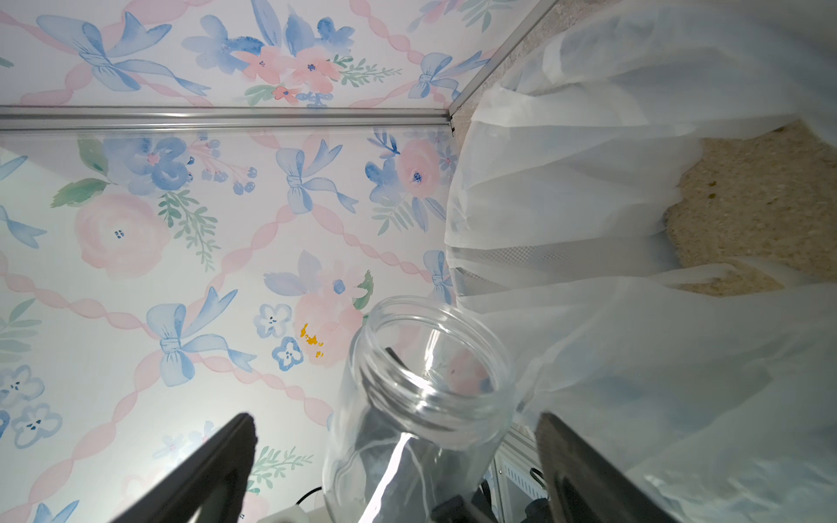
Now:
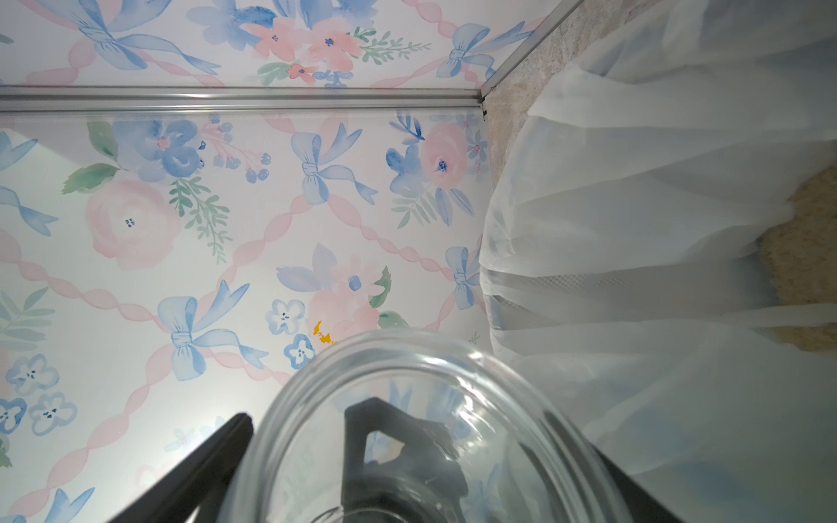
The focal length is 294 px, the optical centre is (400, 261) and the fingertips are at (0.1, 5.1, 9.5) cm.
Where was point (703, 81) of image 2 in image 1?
[581, 94]
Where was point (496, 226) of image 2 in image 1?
[455, 209]
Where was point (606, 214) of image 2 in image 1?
[536, 195]
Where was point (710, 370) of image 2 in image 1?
[619, 311]
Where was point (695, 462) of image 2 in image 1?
[608, 377]
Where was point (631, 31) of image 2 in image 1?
[526, 62]
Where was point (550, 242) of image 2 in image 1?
[496, 219]
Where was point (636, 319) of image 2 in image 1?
[568, 280]
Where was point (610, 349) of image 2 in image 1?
[548, 303]
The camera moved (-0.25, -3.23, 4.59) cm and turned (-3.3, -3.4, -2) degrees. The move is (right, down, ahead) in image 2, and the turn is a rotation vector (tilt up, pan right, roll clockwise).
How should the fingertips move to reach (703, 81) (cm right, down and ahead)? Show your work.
In image 1: (581, 94)
Lens distortion: small
Corrected for the turn = (581, 94) rotated by (3.3, 3.4, 2) degrees = (620, 71)
Parallax in x = 620 − 703 = -83 px
Pixels from centre = 620 − 400 = 220 px
Depth = (focal length × move right − pixels from centre × move ahead) / parallax = (294 × (-0.25) − 220 × 4.59) / (-83) = (-73.5 − 1009.8) / (-83) = -1083.3 / (-83) = 13.1 cm
Right of the camera ≈ 13.6 cm
Down from the camera ≈ -7.5 cm
Offset = (right, down, depth) − fingertips = (13.6, -7.5, 13.1) − (0.1, 5.1, 9.5) = (13.5, -12.6, 3.6) cm
Between the fingers? no
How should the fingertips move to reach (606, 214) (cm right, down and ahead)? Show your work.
In image 1: (536, 195)
Lens distortion: small
Corrected for the turn = (536, 195) rotated by (3.3, 3.4, 2) degrees = (563, 180)
Parallax in x = 563 − 606 = -43 px
Pixels from centre = 563 − 400 = 163 px
Depth = (focal length × move right − pixels from centre × move ahead) / parallax = (294 × (-0.25) − 163 × 4.59) / (-43) = (-73.5 − 748.17) / (-43) = -821.67 / (-43) = 19.1 cm
Right of the camera ≈ 13.5 cm
Down from the camera ≈ -2.9 cm
Offset = (right, down, depth) − fingertips = (13.5, -2.9, 19.1) − (0.1, 5.1, 9.5) = (13.4, -8.0, 9.6) cm
Between the fingers? no
